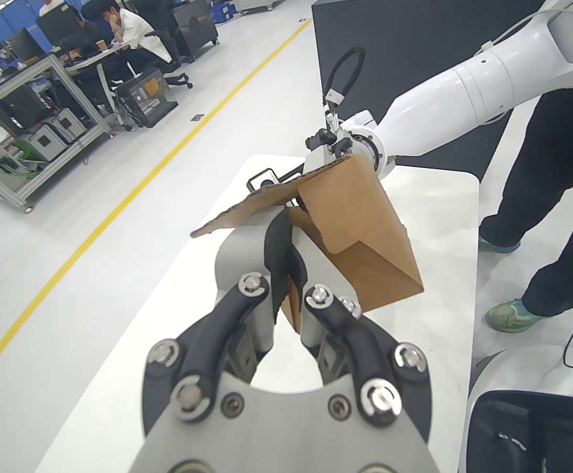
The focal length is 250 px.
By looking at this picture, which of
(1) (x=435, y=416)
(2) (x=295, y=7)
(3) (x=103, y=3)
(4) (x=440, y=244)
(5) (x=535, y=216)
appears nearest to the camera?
(1) (x=435, y=416)

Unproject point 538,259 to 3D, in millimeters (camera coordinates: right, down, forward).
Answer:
(1087, 103, 1030)

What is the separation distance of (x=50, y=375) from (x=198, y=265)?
137.1 centimetres

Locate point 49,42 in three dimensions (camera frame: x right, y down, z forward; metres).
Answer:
(-2.509, -2.042, 2.336)

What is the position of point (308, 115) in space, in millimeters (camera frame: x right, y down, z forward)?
(186, -1031, 2103)

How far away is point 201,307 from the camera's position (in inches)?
19.86

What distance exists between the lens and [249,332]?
0.282ft

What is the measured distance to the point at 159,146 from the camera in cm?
233.4

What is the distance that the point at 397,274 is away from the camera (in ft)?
0.439

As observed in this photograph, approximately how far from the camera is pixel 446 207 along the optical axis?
504 mm

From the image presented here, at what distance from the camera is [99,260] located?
5.275 ft

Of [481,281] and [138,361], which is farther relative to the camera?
[481,281]

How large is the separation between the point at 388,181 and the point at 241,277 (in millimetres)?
561

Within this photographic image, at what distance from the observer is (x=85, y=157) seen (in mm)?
2587

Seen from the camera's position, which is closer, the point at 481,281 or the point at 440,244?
the point at 440,244

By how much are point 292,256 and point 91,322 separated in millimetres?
1690

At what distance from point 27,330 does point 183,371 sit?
6.923 feet

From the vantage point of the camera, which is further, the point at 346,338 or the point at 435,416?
the point at 435,416

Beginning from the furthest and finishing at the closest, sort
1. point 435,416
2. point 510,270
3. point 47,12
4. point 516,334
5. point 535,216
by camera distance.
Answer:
1. point 47,12
2. point 510,270
3. point 516,334
4. point 535,216
5. point 435,416

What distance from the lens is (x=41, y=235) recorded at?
6.351ft

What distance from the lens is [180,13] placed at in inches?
130.51

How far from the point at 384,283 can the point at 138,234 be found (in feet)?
6.095

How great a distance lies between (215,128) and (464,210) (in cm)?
227.3
